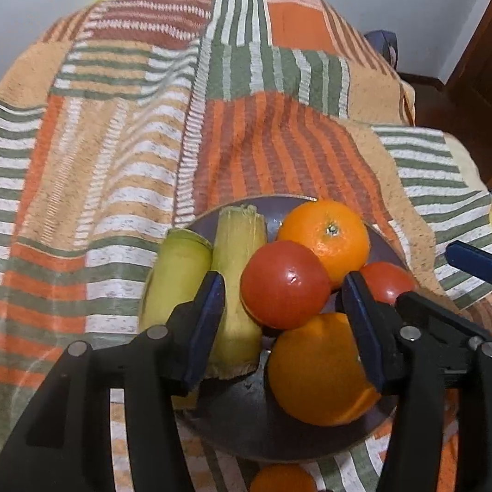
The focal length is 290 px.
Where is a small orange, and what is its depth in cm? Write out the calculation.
Position in the image: (324, 225)
Opposite edges: (296, 207), (361, 266)
Apparent span = sqrt((361 - 296)**2 + (266 - 207)**2) = 88 px
True span ~ 5.8 cm
Depth = focal length * true span / apparent span = 290 * 5.8 / 88 = 19.1 cm
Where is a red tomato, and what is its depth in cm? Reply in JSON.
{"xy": [285, 283], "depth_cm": 13.3}
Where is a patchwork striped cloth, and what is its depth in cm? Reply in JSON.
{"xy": [152, 108], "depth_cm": 25.5}
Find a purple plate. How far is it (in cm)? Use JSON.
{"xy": [237, 415], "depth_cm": 13.4}
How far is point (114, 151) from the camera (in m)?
0.240
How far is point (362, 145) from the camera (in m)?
0.300
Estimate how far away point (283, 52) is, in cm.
36.3
